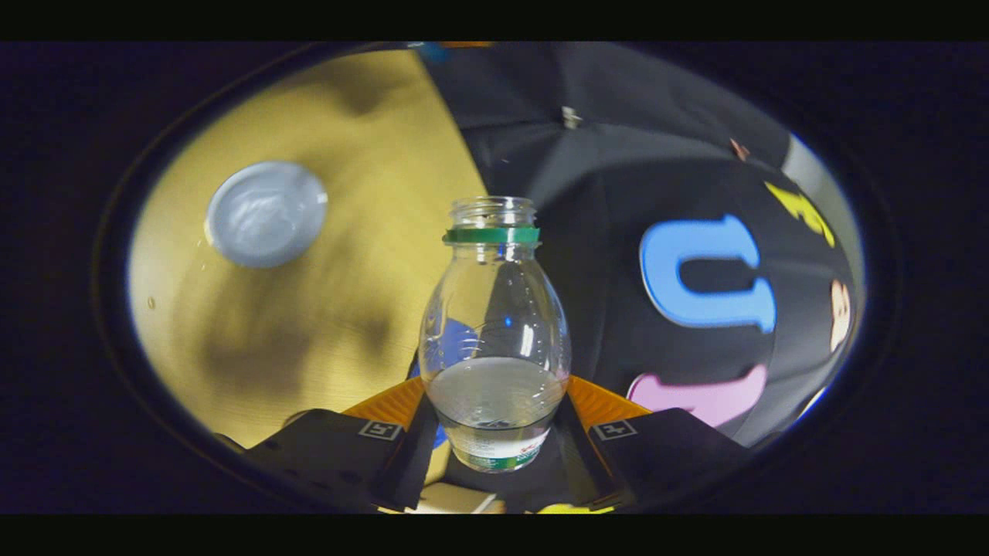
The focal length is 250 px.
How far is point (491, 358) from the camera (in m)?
0.088
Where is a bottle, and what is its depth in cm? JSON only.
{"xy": [496, 337], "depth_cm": 8.7}
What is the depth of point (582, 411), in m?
0.093
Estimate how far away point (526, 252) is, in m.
0.089
